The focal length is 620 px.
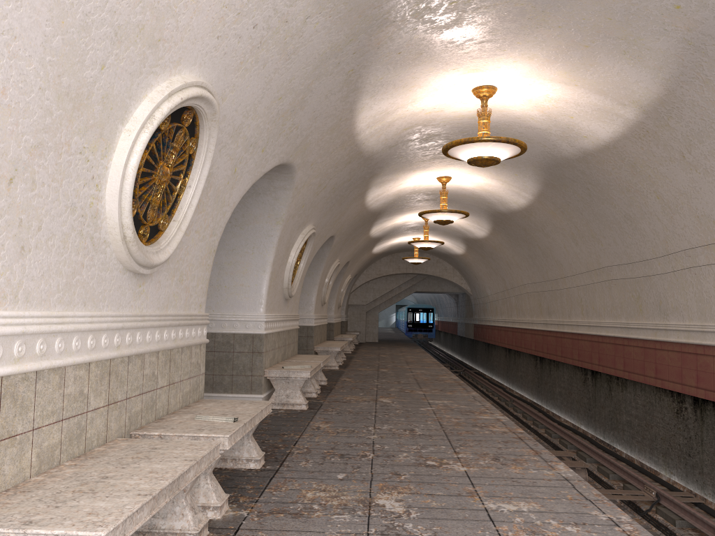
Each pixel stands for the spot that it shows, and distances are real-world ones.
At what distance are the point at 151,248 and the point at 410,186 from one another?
9438mm

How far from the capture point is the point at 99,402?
11.0 feet

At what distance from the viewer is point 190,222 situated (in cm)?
459

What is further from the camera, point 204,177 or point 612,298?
point 612,298

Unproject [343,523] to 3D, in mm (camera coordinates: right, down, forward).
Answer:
(-82, 1530, 3712)

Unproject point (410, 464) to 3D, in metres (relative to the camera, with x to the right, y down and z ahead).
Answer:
(0.44, 1.65, 5.21)

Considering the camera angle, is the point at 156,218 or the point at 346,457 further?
the point at 346,457

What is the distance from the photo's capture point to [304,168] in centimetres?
724

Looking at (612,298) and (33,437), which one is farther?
(612,298)

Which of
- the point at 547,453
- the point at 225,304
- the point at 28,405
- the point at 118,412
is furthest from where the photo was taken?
the point at 225,304

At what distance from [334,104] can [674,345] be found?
586 cm

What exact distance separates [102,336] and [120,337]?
0.22 m

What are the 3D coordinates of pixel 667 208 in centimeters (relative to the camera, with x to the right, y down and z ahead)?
(397, -77, 794)

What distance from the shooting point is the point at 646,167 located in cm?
772

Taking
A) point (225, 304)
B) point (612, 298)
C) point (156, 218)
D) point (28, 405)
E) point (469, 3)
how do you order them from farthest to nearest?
point (612, 298) → point (225, 304) → point (469, 3) → point (156, 218) → point (28, 405)

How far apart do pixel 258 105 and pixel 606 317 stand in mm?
8505

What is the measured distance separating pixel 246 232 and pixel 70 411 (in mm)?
5016

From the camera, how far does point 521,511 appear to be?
4.02 metres

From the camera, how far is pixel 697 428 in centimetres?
812

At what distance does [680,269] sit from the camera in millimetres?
8216

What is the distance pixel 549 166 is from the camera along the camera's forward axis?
32.2ft

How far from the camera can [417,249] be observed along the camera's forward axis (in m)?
21.9

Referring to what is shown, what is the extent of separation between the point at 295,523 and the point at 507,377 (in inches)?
692
